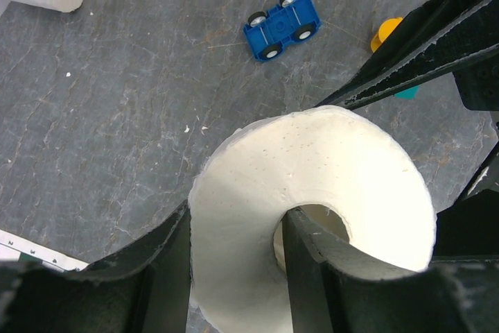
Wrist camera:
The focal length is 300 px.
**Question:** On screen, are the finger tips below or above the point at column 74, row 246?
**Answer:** above

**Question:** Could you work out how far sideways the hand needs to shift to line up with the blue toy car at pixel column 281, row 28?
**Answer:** right 0.052m

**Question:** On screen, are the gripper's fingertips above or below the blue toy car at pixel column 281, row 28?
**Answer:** below

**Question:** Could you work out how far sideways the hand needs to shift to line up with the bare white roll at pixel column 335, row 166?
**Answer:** right 0.039m

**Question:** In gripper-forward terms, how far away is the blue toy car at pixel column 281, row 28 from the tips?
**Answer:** 0.313m

